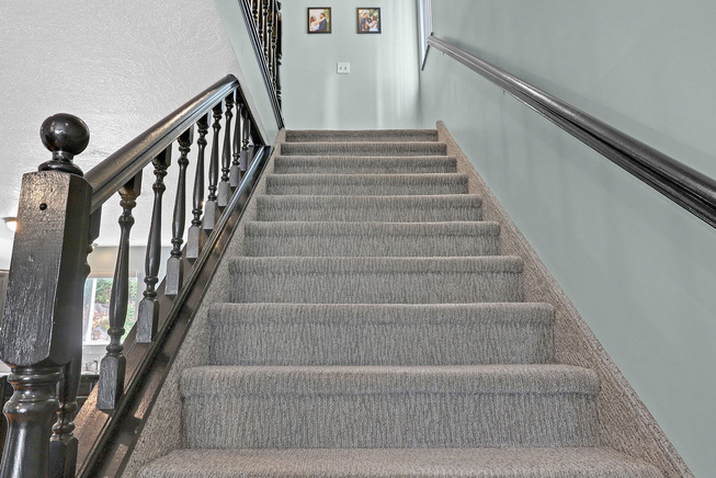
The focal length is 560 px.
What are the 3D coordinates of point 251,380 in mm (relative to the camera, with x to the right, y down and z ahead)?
(-270, 359, 1445)

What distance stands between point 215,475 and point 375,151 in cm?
296

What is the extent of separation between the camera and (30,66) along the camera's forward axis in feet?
8.41

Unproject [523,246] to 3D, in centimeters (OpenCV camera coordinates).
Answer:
(63, 3, 214)

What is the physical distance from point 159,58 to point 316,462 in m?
1.93

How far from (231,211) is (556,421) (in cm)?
153

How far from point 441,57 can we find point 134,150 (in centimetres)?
355

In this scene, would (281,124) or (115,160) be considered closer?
(115,160)

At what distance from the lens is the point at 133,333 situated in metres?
1.45

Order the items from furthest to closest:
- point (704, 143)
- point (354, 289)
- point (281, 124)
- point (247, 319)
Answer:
point (281, 124) → point (354, 289) → point (247, 319) → point (704, 143)

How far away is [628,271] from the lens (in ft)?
4.49

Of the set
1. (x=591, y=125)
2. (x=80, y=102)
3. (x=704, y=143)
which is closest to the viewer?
(x=704, y=143)

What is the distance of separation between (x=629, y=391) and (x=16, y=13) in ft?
7.99

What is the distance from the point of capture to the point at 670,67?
1.18 metres

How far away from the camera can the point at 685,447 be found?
1155mm

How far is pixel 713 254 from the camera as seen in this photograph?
3.48 feet

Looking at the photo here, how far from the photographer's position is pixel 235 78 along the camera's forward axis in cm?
237

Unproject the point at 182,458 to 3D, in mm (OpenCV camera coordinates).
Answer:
(-393, 491, 1280)

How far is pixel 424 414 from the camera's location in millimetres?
1445

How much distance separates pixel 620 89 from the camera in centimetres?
139

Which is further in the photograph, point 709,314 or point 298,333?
point 298,333

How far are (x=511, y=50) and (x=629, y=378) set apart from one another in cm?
148

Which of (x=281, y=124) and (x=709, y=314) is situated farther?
(x=281, y=124)
